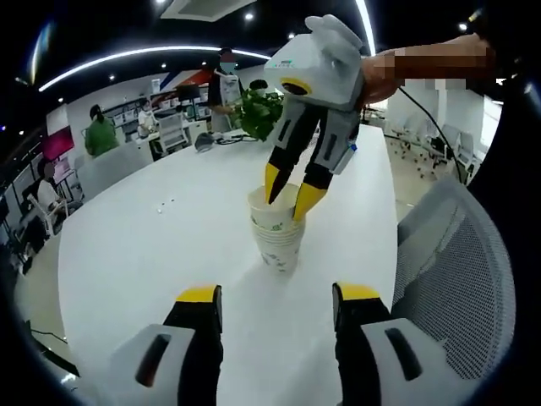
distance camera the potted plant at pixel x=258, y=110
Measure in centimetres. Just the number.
70.4
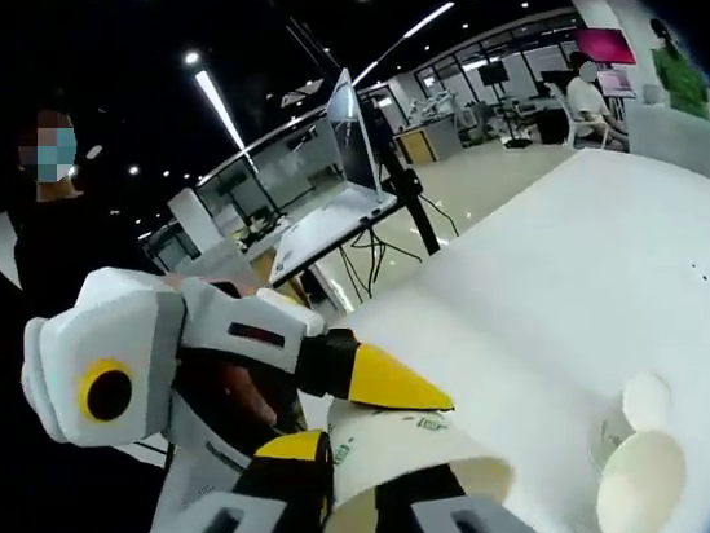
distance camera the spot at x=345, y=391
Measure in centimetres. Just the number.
10.6
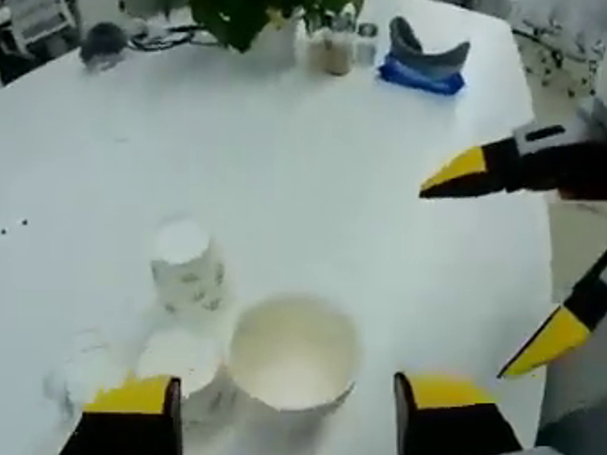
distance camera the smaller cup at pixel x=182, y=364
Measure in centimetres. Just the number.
21.0
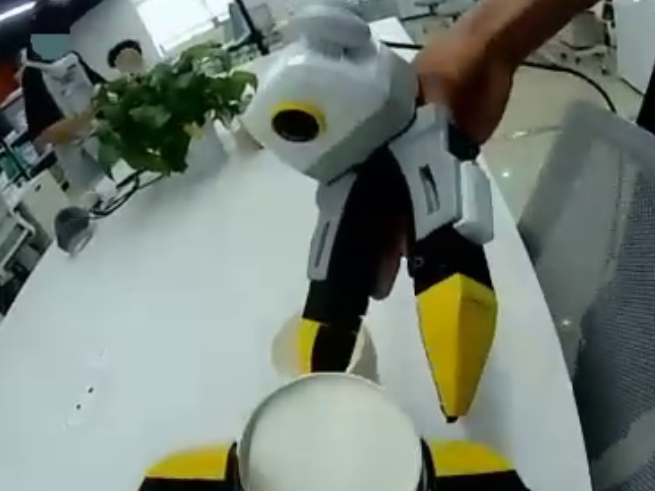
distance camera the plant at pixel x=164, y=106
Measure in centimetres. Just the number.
68.6
